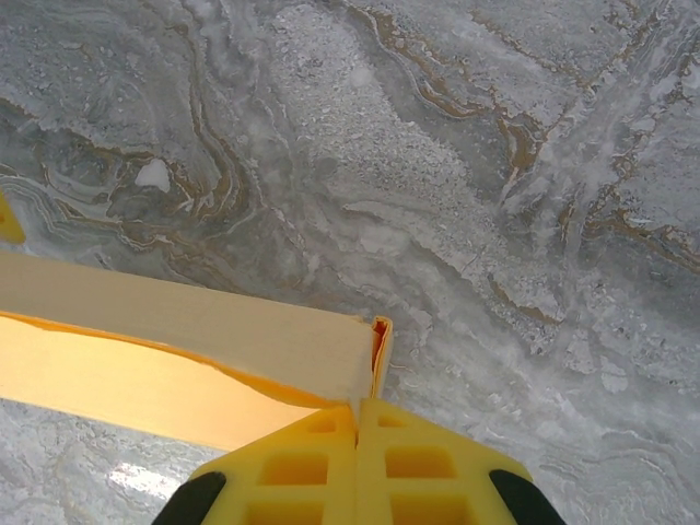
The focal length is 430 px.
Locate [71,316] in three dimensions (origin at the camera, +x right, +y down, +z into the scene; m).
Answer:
(-0.071, 0.014, 0.107)

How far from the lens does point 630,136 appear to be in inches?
8.39

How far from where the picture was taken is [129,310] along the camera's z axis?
0.368 feet

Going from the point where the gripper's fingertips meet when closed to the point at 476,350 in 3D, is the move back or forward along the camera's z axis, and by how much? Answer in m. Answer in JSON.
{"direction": "forward", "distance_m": 0.112}

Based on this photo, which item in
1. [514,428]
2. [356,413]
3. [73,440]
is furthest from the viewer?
[73,440]

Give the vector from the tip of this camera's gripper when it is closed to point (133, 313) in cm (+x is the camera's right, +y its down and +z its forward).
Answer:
(-5.8, -2.2, 1.7)

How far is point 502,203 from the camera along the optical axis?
0.21m

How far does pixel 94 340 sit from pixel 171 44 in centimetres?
21.3

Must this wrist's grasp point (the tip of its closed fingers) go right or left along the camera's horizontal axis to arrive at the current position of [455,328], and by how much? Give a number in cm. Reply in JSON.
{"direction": "right", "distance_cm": 5.0}

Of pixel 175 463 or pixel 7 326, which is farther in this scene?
pixel 175 463

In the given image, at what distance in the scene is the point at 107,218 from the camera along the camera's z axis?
0.780 feet

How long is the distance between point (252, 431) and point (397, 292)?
123 mm

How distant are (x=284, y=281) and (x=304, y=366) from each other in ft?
0.42

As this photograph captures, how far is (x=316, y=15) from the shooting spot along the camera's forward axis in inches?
9.59

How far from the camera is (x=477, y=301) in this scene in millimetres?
209

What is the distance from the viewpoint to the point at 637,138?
213mm

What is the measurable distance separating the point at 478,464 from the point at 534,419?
15.4cm

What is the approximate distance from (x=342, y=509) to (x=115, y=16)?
309mm

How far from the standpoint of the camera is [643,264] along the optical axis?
20.3cm

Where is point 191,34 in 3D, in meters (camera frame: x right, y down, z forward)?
(-0.094, -0.135, 0.251)

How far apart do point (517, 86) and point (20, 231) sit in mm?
239

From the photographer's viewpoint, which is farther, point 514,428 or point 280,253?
point 280,253

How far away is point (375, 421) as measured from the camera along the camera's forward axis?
0.269 feet

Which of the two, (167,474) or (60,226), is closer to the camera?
(167,474)

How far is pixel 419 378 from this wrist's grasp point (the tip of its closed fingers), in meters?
0.12

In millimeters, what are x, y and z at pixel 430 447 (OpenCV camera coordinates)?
(13, 31, 71)

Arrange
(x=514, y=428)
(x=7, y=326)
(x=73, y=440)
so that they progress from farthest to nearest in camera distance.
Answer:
1. (x=73, y=440)
2. (x=514, y=428)
3. (x=7, y=326)
